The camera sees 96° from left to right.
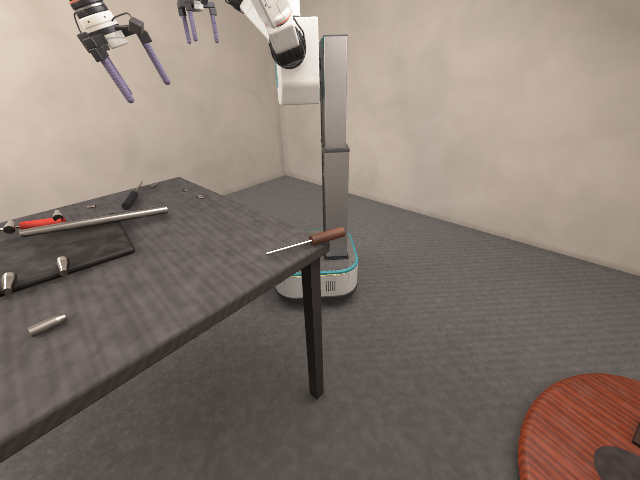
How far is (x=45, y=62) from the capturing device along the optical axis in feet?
6.311

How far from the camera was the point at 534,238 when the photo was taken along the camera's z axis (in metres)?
2.174

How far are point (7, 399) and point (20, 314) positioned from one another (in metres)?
0.238

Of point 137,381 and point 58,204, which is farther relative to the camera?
point 58,204

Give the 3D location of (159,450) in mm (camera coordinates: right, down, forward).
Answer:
(-592, 777, 1058)

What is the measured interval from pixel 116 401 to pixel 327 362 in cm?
92.0

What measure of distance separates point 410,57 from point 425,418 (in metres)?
2.438

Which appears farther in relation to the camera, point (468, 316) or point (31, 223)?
point (468, 316)

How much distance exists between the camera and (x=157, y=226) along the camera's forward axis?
953 millimetres

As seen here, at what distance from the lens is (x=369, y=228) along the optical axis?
250.0 cm

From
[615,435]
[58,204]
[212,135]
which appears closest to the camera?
[615,435]

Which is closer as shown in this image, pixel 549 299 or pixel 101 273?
pixel 101 273

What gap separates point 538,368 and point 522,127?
5.099 feet

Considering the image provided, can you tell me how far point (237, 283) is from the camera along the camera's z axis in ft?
2.246

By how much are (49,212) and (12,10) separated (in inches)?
67.23

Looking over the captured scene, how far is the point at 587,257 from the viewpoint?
6.568 feet

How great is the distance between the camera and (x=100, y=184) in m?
2.368

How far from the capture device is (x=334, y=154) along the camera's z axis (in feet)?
4.422

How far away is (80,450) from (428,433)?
4.270 ft

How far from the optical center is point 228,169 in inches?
125.83

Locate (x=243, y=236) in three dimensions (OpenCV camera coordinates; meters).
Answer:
(-0.235, -0.011, 0.881)

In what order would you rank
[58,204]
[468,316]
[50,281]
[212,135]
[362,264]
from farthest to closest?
[212,135] > [58,204] > [362,264] > [468,316] > [50,281]

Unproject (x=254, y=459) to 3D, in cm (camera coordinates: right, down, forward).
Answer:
(-23.5, 78.6, 102.6)
